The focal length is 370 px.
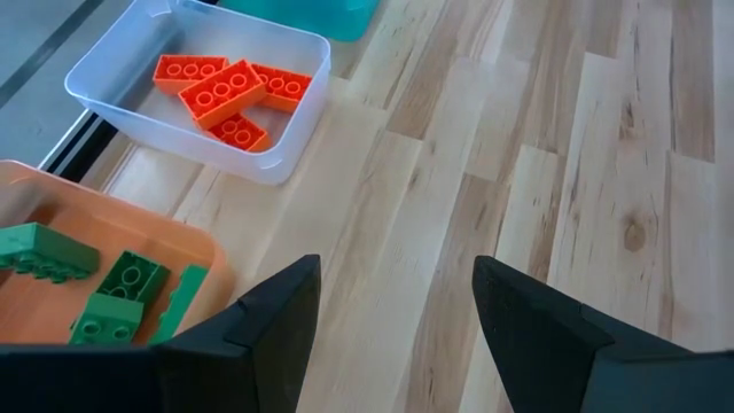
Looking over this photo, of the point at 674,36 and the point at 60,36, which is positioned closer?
the point at 674,36

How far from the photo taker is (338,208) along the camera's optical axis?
0.317 meters

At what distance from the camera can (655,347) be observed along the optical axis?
6.0 centimetres

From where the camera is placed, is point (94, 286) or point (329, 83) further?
point (329, 83)

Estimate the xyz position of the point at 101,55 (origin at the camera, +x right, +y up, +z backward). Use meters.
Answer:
(-0.224, 0.129, -0.306)

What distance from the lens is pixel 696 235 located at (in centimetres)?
31.2

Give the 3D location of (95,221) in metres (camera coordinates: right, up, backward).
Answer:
(-0.227, -0.010, -0.305)

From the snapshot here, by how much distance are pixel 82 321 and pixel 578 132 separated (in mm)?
420

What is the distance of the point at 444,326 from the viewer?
0.279 m

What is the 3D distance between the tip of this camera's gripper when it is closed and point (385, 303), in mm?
184

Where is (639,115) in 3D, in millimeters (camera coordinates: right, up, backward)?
(265, 93, -361)

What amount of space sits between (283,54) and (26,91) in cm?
167.3

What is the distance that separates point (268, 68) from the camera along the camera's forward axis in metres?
0.349

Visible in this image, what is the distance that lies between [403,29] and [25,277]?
0.411 m

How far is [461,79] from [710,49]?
0.279 meters

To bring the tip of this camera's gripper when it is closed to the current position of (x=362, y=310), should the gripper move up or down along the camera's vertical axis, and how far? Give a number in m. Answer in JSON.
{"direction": "down", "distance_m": 0.057}

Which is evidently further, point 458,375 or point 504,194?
point 504,194

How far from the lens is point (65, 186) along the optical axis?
0.869ft

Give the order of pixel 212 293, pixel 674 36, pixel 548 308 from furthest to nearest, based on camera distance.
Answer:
pixel 674 36 → pixel 212 293 → pixel 548 308

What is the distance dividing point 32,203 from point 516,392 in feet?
1.209

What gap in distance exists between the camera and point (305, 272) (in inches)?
3.59

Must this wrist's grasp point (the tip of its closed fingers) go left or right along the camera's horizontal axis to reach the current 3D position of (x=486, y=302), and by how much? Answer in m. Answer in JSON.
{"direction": "right", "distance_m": 0.021}

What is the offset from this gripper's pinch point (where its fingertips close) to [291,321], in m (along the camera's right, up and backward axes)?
(-0.026, -0.004, 0.033)

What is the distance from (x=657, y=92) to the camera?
37.4 centimetres

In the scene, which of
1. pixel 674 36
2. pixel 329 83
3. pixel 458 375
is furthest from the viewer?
pixel 674 36

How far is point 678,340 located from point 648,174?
14.4 cm

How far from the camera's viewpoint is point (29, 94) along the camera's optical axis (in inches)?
55.61
